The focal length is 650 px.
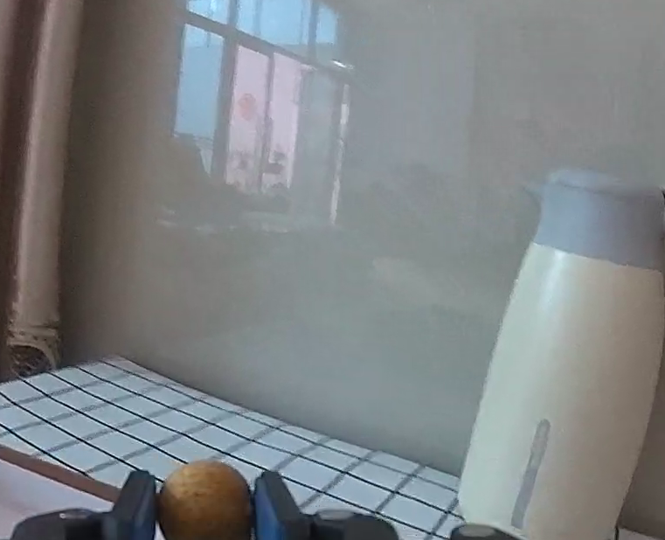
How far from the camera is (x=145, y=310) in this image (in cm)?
73.5

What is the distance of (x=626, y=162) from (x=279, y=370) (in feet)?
1.285

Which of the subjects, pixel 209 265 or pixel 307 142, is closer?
pixel 307 142

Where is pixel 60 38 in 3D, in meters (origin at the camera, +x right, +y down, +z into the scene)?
(-0.304, -0.278, 0.681)

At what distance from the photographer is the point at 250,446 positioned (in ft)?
1.832

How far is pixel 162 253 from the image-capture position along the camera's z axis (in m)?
0.722

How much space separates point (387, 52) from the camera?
1.956ft

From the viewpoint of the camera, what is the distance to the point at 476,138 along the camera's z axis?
56.3cm

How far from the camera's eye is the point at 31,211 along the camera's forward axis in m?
0.699

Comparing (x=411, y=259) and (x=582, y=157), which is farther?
(x=411, y=259)

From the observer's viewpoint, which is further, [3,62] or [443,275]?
[3,62]

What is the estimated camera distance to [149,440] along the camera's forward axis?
1.747ft

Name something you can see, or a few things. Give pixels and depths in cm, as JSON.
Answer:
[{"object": "small brown round fruit", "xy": [204, 522], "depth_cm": 12.3}]

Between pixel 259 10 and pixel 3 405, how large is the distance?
1.567 ft

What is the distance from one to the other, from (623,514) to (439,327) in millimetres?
241

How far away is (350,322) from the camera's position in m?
0.622

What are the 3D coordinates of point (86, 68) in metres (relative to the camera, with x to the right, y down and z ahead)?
(-0.306, -0.266, 0.770)

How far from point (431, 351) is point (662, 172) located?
263mm
